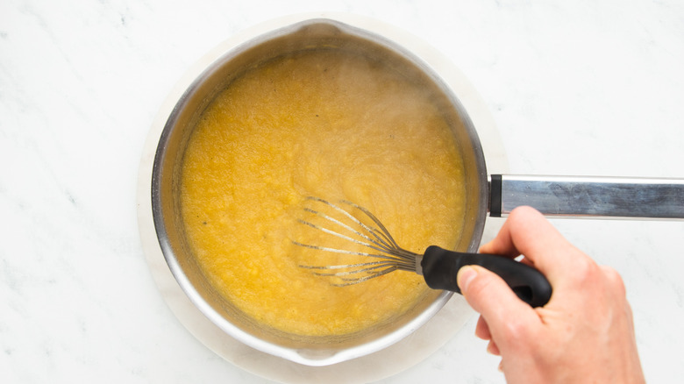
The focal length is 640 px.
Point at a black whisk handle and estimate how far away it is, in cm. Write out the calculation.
Position in the image: (499, 265)
Edges: (422, 261), (550, 286)
Size in the image = sqrt((550 - 422)^2 + (286 - 261)^2) = 130 px
True size ≈ 6.7 cm
Distance from the camera = focal length * true size / size in the image = 640 * 6.7 / 130 = 33.0 cm
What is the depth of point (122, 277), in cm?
45.1
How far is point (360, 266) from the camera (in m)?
0.42
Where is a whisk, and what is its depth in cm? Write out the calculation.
Position in the image: (404, 259)
Edges: (297, 220), (550, 290)
Size in the image = sqrt((550 - 297)^2 + (290 - 220)^2) = 263 px
True size ≈ 16.1 cm
Distance from the camera = focal length * true size / size in the image = 640 * 16.1 / 263 = 39.2 cm
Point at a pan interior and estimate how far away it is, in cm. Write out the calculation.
Position in the image: (189, 123)
Edges: (176, 278), (423, 65)
Size in the image = sqrt((423 - 176)^2 + (278 - 65)^2) = 326 px
True size ≈ 20.3 cm
Distance from the camera = focal length * true size / size in the image = 640 * 20.3 / 326 = 39.9 cm
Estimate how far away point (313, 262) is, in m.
0.42
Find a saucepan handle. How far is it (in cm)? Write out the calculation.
Position in the image: (587, 195)
Edges: (489, 192), (682, 199)
Size in the image = sqrt((682 - 489)^2 + (199 - 192)^2) = 193 px
True size ≈ 11.5 cm
Distance from the camera = focal length * true size / size in the image = 640 * 11.5 / 193 = 38.1 cm
